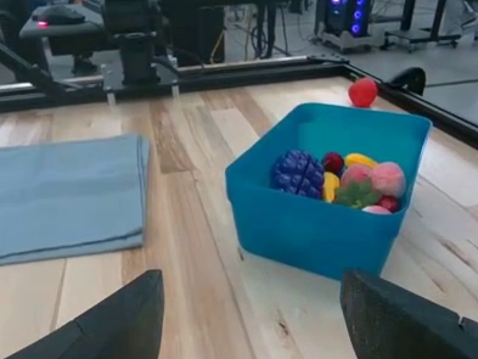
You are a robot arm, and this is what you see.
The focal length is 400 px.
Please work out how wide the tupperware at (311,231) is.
154 millimeters.
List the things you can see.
A teal bin, toy fruit, a folded cloth, a red round object, a wooden table, gripper fingers and background equipment.
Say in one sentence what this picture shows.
A robot's gripper is over a wooden table that holds a teal bin of toy fruit and a folded blue-grey cloth.
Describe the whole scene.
A light wooden tabletop has a folded blue-grey cloth on the left and a teal bin filled with colourful toy fruit on the right. A small red round object sits behind the bin, and two dark gripper fingers show at the bottom. Beyond the dark frame at the table's edge there is a room with equipment and cables.
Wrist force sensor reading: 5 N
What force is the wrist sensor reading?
The wrist force sensor reads 5 N.
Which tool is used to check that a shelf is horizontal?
A spirit level
